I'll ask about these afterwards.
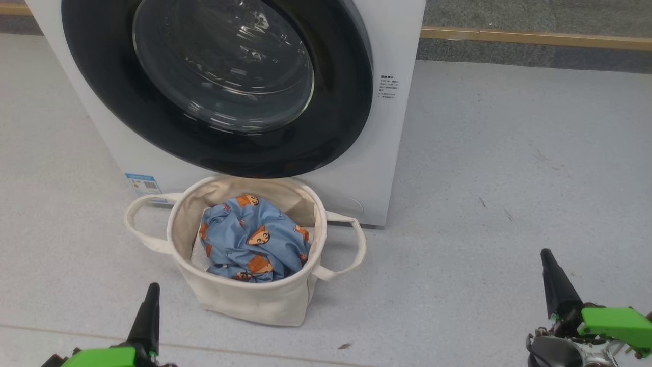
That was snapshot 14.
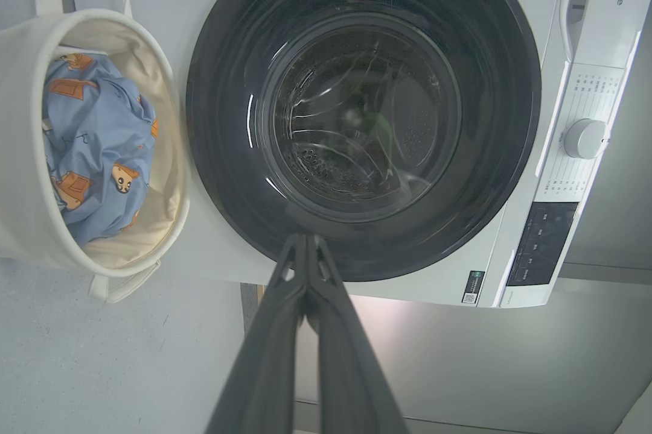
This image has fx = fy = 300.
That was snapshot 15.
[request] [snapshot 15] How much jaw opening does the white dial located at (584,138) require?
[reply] 0.055 metres
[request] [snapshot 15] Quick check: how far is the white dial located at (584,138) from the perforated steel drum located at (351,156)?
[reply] 0.337 metres
